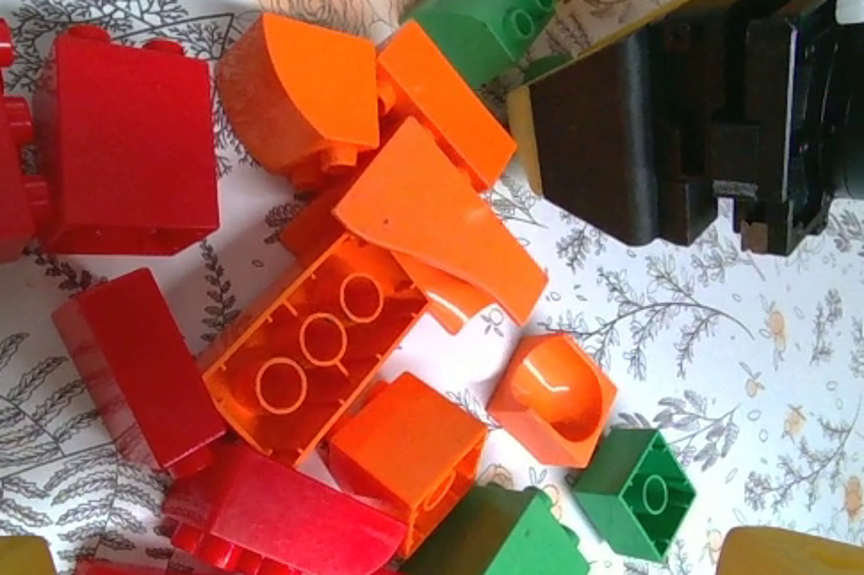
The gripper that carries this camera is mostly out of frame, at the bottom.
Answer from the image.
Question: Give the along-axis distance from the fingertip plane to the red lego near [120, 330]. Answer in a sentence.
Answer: That'd be 5.1cm.

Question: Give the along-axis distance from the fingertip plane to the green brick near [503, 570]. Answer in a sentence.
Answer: That'd be 6.4cm.

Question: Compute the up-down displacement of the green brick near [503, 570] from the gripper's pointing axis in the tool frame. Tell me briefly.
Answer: 6.9cm down in the tool frame.

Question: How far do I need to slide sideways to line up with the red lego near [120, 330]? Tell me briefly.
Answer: Roughly 5.1cm to the left for the red lego near [120, 330].

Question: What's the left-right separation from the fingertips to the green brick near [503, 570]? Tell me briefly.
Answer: From here, 3.2cm to the right.

